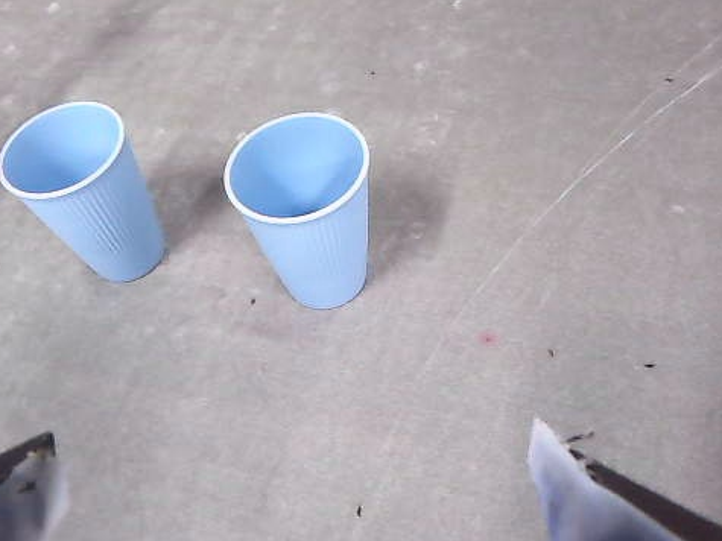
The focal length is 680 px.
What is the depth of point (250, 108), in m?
0.570
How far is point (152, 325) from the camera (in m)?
0.474
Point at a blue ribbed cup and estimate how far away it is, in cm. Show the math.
Location: (67, 163)
Endpoints: (54, 231), (131, 149)
Span in the image = sqrt((131 - 54)**2 + (231 - 149)**2) = 112 px
True span ~ 7.2 cm
Distance = focal length * true span / span in the image = 680 * 7.2 / 112 = 43.7 cm
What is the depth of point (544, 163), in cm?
48.1
